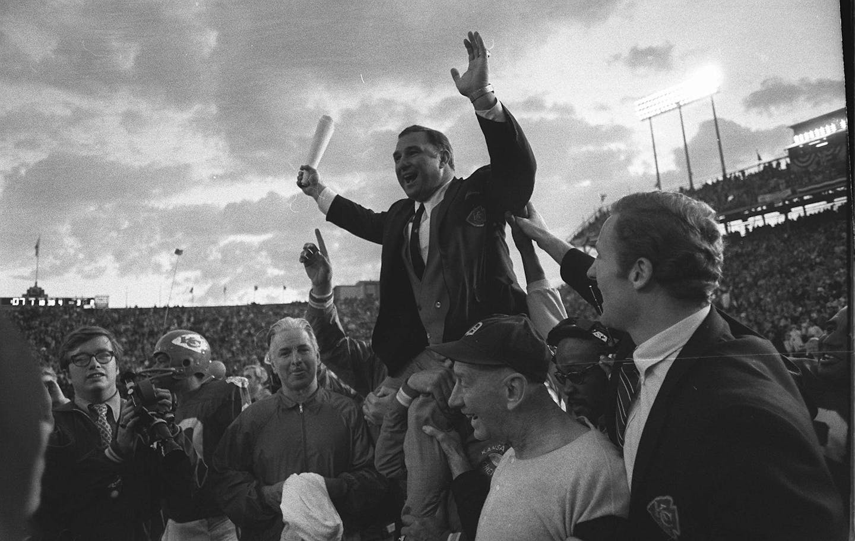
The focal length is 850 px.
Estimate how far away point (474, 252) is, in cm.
253.6
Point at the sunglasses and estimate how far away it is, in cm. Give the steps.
Pixel: (575, 374)
Edges: (556, 378), (598, 365)
Size in pixels = √((598 − 556)² + (378 − 365)²) = 44 px
Real size ≈ 12.4 cm
Distance = focal length × real size ÷ size in pixels = 850 × 12.4 ÷ 44 = 239.5 cm
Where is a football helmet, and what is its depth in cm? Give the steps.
Pixel: (181, 355)
Edges: (143, 371), (210, 349)
Size in pixels = √((210 − 143)² + (371 − 349)²) = 71 px
Real size ≈ 22.7 cm
Distance = focal length × real size ÷ size in pixels = 850 × 22.7 ÷ 71 = 271.8 cm
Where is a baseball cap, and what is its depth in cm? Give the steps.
Pixel: (501, 346)
Edges: (428, 346), (551, 352)
Size in pixels = √((551 − 428)² + (352 − 346)²) = 123 px
Real size ≈ 31.2 cm
Distance = focal length × real size ÷ size in pixels = 850 × 31.2 ÷ 123 = 215.6 cm
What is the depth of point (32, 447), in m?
2.528
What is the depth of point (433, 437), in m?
2.442
